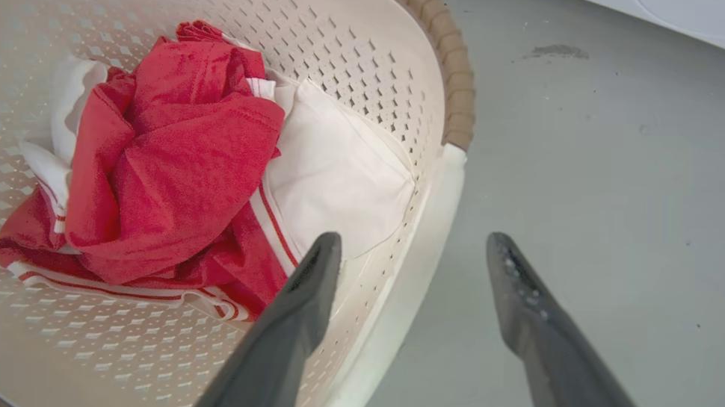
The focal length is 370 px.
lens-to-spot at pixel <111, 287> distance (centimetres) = 25.9
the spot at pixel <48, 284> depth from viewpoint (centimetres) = 24.2
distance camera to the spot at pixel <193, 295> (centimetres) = 27.8
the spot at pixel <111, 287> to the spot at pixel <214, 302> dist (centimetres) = 6.4
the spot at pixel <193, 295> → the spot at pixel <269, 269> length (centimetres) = 5.5
